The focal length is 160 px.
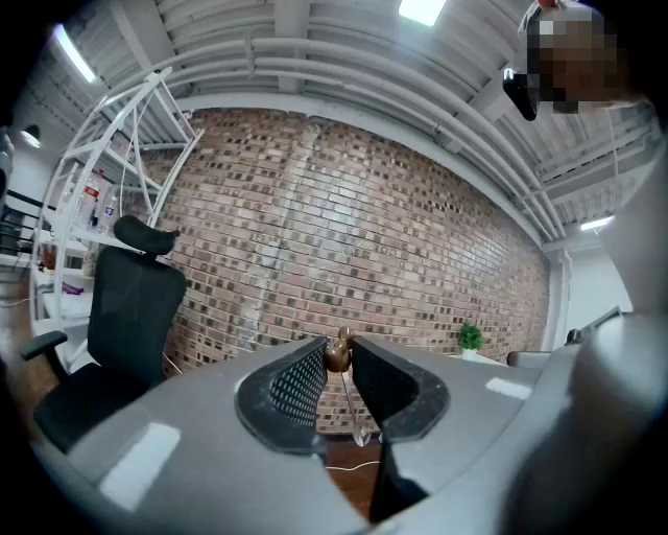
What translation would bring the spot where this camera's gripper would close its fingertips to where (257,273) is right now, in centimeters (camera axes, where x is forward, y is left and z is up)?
(70.3, 44.1, 0.4)

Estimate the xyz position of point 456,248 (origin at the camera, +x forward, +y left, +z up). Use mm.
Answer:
(1079, -962, 129)

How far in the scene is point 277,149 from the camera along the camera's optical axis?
89.3cm

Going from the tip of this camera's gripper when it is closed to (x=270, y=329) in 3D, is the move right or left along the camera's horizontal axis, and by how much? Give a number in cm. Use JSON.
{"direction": "left", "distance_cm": 36.8}

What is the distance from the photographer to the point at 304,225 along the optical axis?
34.76 inches

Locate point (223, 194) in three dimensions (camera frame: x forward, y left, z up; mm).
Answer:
(810, 694, 430)

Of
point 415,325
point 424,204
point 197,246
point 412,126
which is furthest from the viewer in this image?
point 412,126

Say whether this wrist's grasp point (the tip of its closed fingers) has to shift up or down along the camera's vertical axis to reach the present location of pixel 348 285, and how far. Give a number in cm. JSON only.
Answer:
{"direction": "down", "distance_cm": 7.0}

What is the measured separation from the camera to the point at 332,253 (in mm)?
897

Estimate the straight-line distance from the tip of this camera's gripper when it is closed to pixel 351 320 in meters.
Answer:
0.82

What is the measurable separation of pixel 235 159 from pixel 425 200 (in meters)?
1.39

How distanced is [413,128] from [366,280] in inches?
60.35

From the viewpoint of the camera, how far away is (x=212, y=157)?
80.9cm

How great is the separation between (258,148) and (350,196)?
72.1cm

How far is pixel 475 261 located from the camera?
111.4 centimetres

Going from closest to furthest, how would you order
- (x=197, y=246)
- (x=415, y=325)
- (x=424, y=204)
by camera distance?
(x=197, y=246) → (x=415, y=325) → (x=424, y=204)

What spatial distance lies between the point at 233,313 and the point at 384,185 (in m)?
1.25

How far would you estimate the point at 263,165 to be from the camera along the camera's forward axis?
0.87 meters

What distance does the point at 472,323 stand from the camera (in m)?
1.06

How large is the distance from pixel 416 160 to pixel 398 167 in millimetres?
248

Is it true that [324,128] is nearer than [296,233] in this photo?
No

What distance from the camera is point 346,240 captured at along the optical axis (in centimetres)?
91.8

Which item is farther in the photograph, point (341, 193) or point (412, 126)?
point (412, 126)

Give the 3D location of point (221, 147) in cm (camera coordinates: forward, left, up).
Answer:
(82.5, 81.5, 83.2)

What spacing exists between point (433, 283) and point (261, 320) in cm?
113.1

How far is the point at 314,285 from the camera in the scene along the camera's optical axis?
863mm

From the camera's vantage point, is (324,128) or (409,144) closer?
(324,128)
